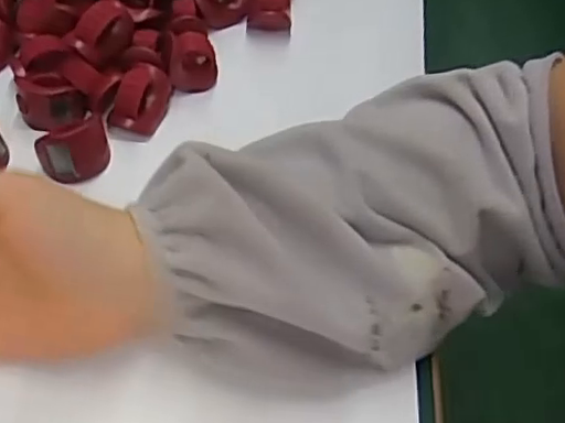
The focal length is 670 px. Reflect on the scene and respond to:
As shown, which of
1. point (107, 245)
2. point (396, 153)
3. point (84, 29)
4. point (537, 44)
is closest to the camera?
point (107, 245)

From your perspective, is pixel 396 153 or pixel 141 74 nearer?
pixel 396 153

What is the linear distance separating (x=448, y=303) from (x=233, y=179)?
0.110 metres

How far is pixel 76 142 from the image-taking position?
1.146 feet

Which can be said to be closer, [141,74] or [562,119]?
[562,119]

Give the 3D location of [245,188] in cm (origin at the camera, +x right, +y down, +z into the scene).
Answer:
(-1.7, -1.0, 29.3)

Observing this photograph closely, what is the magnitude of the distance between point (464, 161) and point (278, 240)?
90 millimetres

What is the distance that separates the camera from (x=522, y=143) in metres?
0.312

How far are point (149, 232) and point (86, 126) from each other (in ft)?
0.326

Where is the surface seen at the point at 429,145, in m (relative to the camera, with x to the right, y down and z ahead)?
(0.064, -0.029, 0.310)

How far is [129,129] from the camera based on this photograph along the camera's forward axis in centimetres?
38.5

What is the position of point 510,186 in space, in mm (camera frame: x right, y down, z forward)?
(97, -11, 307)

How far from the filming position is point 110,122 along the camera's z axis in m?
0.386

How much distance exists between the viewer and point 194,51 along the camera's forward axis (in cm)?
39.9

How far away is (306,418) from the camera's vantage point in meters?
0.320

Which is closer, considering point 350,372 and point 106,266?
point 106,266

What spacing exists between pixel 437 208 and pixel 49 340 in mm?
180

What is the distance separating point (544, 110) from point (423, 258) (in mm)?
87

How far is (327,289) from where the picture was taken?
28.5 cm

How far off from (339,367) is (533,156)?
126mm

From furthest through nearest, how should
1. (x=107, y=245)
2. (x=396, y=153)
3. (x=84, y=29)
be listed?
(x=84, y=29) → (x=396, y=153) → (x=107, y=245)

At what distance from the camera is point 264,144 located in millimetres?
336

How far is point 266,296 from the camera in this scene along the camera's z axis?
27.6 cm
